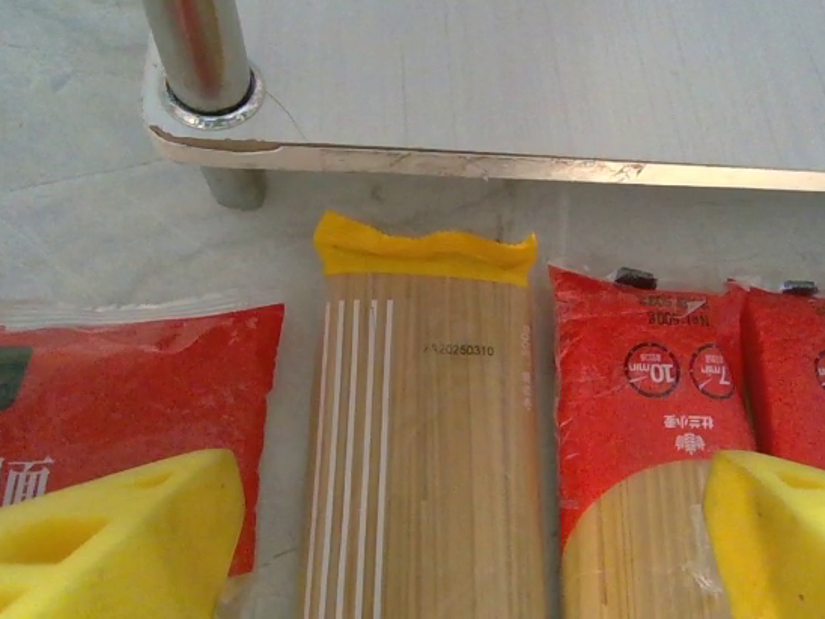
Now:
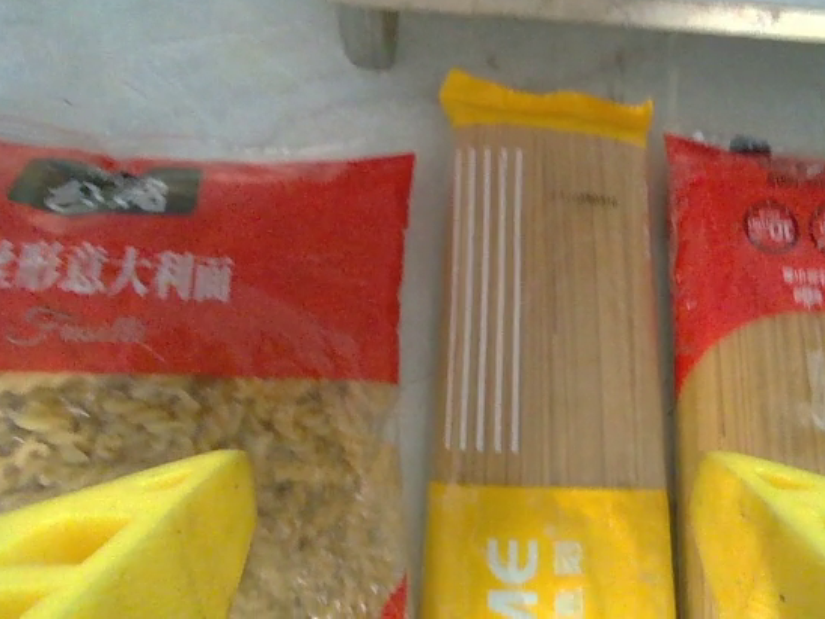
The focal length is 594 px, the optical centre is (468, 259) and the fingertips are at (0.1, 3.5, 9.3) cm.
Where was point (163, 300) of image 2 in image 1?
out of view
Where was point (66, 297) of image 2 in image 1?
out of view
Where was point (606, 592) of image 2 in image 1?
out of view
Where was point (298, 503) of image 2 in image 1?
out of view
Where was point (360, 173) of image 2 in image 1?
[220, 331]
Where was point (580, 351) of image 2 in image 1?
[451, 517]
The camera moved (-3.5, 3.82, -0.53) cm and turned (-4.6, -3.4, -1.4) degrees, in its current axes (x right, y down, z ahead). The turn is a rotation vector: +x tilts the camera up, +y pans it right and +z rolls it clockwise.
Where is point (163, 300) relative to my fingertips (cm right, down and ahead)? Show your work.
Same point in image 1: out of view, so can't triangulate
Depth by eye ≈ 16.4 cm
Right of the camera = (x − centre x) × depth / focal length = (163 − 468) × 16.4 / 594 = -8.4 cm
Down from the camera = (y − centre y) × depth / focal length = (300 − 259) × 16.4 / 594 = 1.1 cm
Offset = (right, down, depth) − fingertips = (-8.4, 1.1, 16.4) − (0.1, 3.5, 9.3) = (-8.5, -2.4, 7.1) cm
Between the fingers? no
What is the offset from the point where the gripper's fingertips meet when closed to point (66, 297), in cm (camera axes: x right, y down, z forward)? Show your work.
Same point in image 1: out of view, so can't triangulate
Depth by eye ≈ 15.6 cm
Right of the camera = (x − centre x) × depth / focal length = (66 − 468) × 15.6 / 594 = -10.6 cm
Down from the camera = (y − centre y) × depth / focal length = (297 − 259) × 15.6 / 594 = 1.0 cm
Offset = (right, down, depth) − fingertips = (-10.6, 1.0, 15.6) − (0.1, 3.5, 9.3) = (-10.7, -2.5, 6.3) cm
Between the fingers? no
